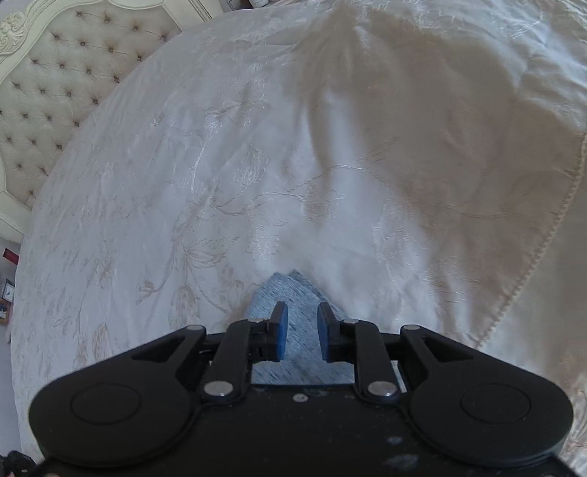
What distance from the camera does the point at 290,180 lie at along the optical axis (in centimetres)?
28.0

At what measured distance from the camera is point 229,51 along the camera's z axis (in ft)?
1.939

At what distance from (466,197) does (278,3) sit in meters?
1.505

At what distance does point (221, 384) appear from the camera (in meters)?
0.057

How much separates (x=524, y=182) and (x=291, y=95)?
0.984 feet

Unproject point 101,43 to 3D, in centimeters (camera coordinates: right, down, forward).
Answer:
(-95.3, -95.8, 86.7)

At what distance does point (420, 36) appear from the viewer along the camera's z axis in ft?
0.644

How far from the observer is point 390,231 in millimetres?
212

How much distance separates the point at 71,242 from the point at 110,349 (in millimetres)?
436

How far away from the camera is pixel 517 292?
0.465ft

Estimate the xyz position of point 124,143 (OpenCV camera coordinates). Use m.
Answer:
(-0.499, -0.279, 0.682)

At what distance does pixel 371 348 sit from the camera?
0.245 feet

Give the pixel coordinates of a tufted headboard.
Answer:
(63,70)

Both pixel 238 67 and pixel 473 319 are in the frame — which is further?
pixel 238 67

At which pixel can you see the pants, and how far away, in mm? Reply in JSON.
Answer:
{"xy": [291, 287], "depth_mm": 228}

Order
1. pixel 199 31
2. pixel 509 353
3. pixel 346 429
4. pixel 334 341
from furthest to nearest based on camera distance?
pixel 199 31 > pixel 509 353 > pixel 334 341 > pixel 346 429

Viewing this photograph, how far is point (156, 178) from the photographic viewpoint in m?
0.430

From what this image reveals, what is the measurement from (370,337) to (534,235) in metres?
0.153

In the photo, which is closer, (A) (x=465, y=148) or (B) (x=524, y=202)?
(B) (x=524, y=202)
